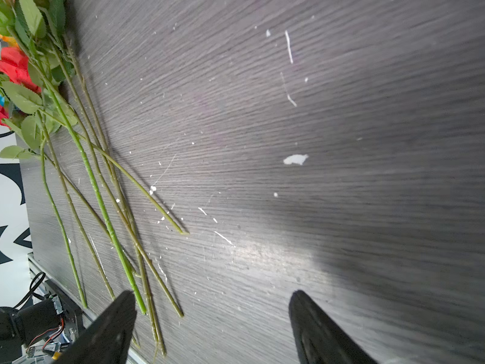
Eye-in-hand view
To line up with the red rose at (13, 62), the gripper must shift left.
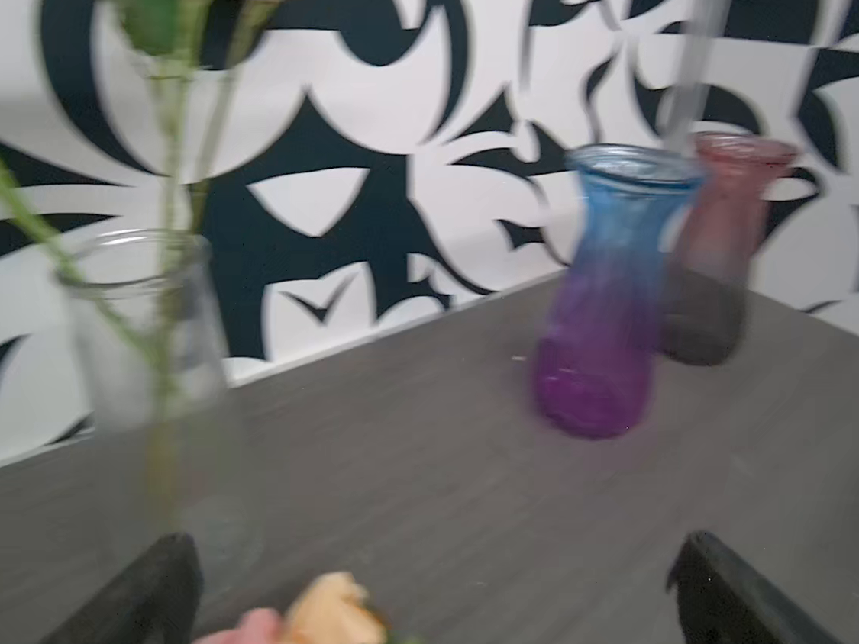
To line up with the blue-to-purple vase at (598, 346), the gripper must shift right.
